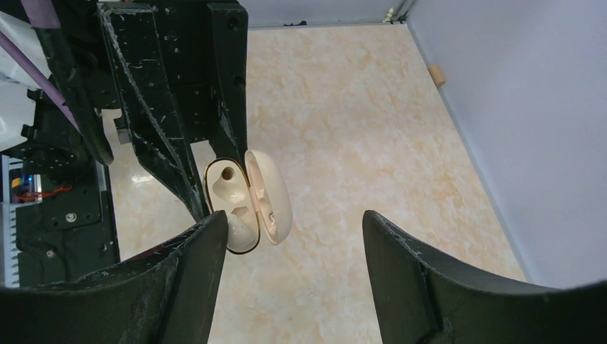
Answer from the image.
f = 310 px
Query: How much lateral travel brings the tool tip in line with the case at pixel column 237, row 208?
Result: left by 3.2cm
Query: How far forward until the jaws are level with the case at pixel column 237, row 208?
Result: ~1.4cm
